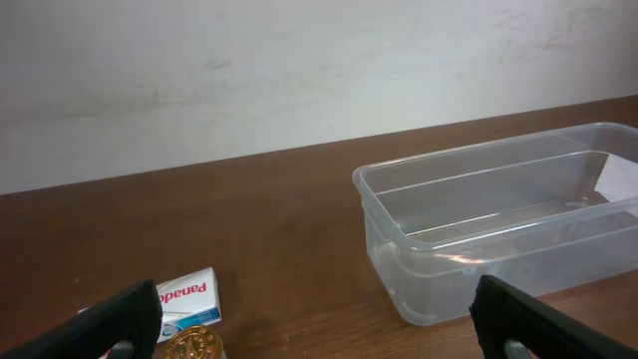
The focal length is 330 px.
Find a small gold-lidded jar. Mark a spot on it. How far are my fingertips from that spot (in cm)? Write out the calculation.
Where the fingertips would meet: pixel (316, 294), depth ≈ 9.5 cm
Small gold-lidded jar: pixel (195, 343), depth ≈ 22.1 cm
Ahead = object depth - fingertip depth = 22.1 - 9.5 = 12.6 cm
Right of the fingertips ≈ -8.4 cm
Down from the fingertips ≈ 7.9 cm
Total distance = √(ahead² + right² + down²) = √(12.6² + (-8.4)² + 7.9²) = 17.1 cm
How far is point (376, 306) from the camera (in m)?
0.297
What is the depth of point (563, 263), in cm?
26.4
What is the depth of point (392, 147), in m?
0.599
